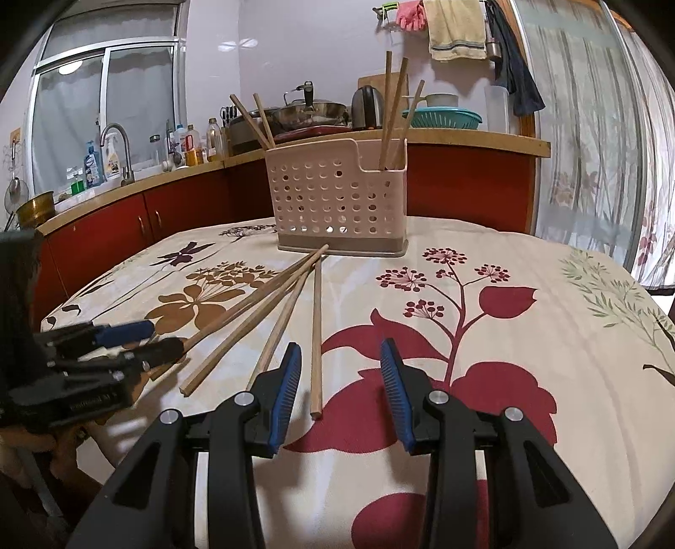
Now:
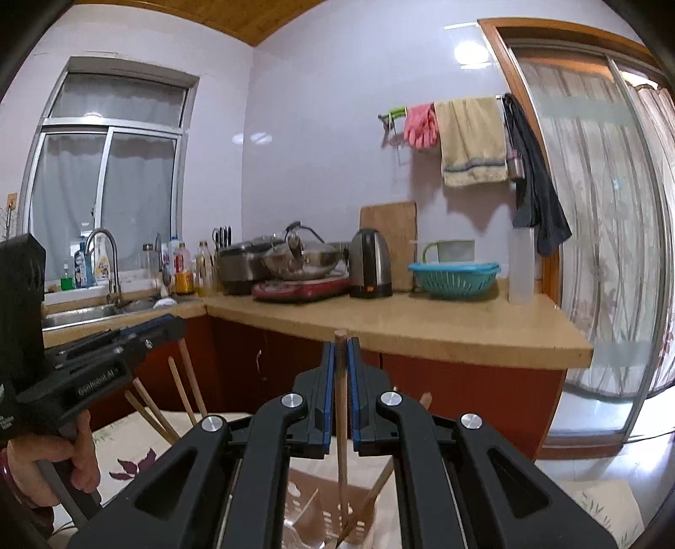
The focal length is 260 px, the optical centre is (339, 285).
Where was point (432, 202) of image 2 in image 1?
[421, 73]
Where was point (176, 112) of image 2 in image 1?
[169, 25]
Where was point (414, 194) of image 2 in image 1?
[405, 67]
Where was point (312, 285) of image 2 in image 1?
[321, 127]
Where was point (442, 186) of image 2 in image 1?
[430, 60]
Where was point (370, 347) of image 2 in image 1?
hidden
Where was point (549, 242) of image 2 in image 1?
[524, 107]
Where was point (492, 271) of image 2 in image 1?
[474, 116]
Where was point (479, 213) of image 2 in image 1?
[462, 83]
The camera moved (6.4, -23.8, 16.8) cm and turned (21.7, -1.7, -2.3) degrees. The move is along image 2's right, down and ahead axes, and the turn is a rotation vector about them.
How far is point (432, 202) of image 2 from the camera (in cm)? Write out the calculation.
In image 1: (421, 73)
Lens distortion: too large to triangulate
Depth ≈ 94.4 cm
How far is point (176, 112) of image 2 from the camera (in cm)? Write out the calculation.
In image 1: (169, 25)
Lens distortion: too large to triangulate
Depth ≈ 130.7 cm
